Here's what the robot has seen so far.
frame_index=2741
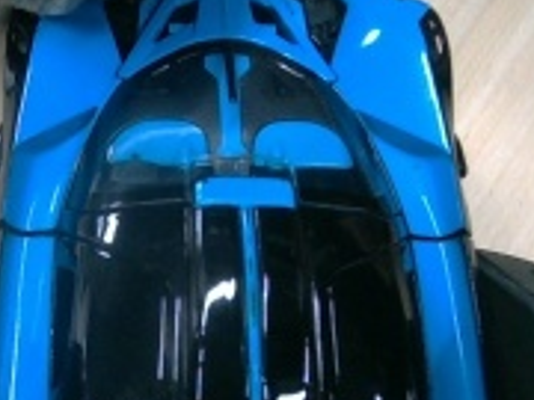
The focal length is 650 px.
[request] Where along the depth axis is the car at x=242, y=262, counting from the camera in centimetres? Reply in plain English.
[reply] The car at x=242, y=262 has a depth from the camera of 7.4 centimetres.
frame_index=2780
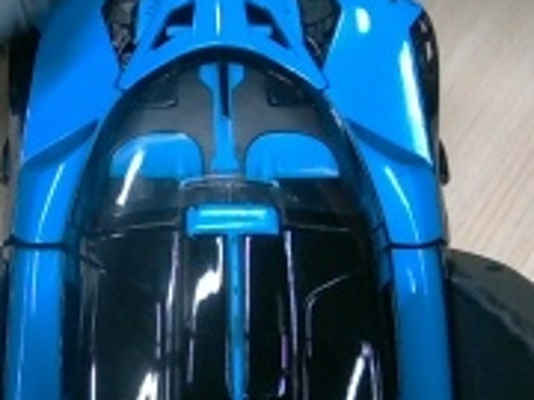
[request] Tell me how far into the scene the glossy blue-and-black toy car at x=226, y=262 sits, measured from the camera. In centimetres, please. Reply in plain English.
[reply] In this image, the depth of the glossy blue-and-black toy car at x=226, y=262 is roughly 7.6 centimetres.
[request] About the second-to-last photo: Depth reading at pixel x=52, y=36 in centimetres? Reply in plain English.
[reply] Pixel x=52, y=36 lies at roughly 8.7 centimetres from the camera.
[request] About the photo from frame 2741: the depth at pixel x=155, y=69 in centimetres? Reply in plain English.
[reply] Pixel x=155, y=69 lies at roughly 8.6 centimetres from the camera.
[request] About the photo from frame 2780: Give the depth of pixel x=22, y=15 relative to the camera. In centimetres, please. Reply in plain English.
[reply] Measured from the camera, pixel x=22, y=15 is 8.9 centimetres away.
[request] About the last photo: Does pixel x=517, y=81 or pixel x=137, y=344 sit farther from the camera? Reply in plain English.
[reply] Checking pixel x=517, y=81 against pixel x=137, y=344, the farther from the camera turns out to be pixel x=517, y=81.
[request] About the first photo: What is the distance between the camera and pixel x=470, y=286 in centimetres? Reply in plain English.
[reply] Pixel x=470, y=286 lies at roughly 8.5 centimetres from the camera.
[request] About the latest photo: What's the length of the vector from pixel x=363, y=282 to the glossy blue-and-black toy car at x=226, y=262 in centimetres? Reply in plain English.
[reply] Straight-line distance, pixel x=363, y=282 to the glossy blue-and-black toy car at x=226, y=262: 1.8 centimetres.
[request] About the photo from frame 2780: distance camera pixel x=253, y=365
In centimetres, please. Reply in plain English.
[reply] Pixel x=253, y=365 is at a depth of 7.4 centimetres.
